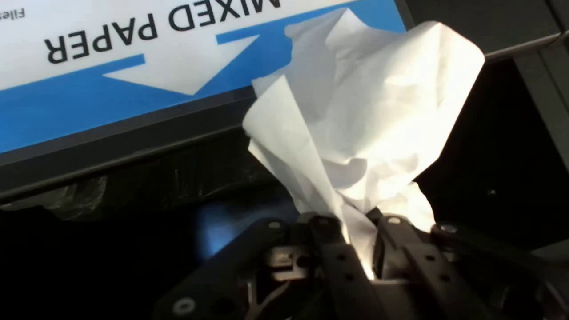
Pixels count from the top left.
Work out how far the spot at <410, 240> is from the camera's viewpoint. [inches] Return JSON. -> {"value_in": 4.3}
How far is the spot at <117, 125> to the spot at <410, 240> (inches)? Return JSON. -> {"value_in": 6.5}
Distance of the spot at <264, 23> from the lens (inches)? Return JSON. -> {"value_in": 7.9}
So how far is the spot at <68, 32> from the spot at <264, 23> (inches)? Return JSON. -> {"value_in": 4.6}
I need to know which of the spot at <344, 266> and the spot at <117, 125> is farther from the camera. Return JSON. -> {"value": "spot at <117, 125>"}
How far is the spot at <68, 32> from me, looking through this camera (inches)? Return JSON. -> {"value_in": 7.7}
